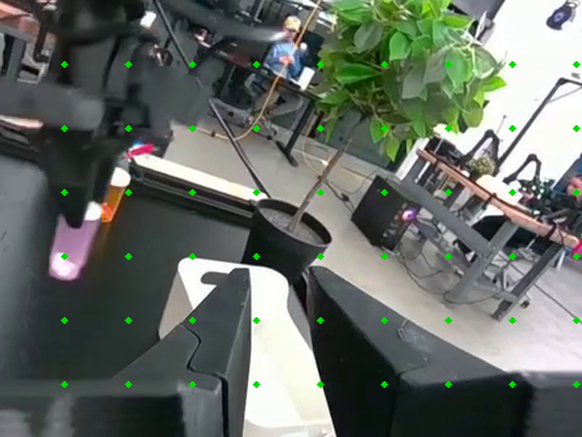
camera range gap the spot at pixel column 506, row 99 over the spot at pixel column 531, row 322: 0.92 m
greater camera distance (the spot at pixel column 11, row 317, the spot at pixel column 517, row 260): the spot at pixel column 517, row 260
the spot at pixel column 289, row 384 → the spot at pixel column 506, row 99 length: 4.66 m
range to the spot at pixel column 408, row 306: 2.74 m
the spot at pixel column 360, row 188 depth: 4.52 m
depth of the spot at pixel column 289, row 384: 0.46 m
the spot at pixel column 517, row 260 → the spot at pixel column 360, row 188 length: 1.68 m
